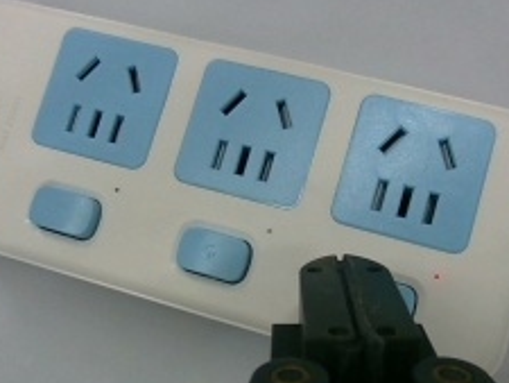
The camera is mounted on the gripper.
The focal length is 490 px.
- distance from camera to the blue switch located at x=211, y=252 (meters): 0.123
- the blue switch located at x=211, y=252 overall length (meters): 0.019
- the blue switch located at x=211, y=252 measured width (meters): 0.011
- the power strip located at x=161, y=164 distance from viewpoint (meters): 0.129
